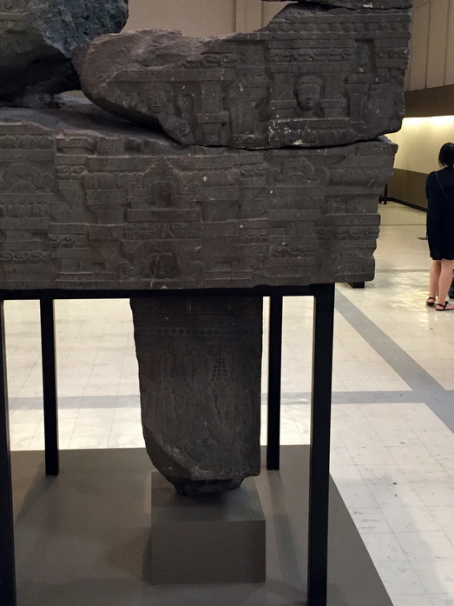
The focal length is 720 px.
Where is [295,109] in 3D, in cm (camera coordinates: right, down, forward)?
(21, -59, 218)

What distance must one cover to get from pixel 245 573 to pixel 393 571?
794 millimetres

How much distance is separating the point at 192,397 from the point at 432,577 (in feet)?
4.42

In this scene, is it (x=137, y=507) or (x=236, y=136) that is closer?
(x=236, y=136)

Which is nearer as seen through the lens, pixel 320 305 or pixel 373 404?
pixel 320 305

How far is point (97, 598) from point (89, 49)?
6.19 ft

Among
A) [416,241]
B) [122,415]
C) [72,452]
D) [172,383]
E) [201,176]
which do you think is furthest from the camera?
[416,241]

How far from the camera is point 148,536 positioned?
2.98 metres

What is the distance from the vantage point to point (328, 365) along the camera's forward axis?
239 centimetres

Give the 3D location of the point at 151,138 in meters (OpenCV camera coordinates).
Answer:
(-0.23, -0.50, 2.18)

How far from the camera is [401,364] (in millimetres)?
5640

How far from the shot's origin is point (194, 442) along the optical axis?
9.05ft

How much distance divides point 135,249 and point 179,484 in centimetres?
110

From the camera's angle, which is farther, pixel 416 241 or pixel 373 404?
pixel 416 241

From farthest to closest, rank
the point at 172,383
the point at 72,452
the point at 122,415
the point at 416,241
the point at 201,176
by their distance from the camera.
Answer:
1. the point at 416,241
2. the point at 122,415
3. the point at 72,452
4. the point at 172,383
5. the point at 201,176

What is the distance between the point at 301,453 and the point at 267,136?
2001mm

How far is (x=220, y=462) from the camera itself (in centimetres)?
279

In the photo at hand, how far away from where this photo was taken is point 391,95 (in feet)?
7.25

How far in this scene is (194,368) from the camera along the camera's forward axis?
8.88ft

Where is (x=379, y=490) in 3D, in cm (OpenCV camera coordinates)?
(79, 97, 384)

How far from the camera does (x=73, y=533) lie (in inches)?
118

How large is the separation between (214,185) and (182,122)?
218mm

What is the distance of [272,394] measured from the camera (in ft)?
11.4
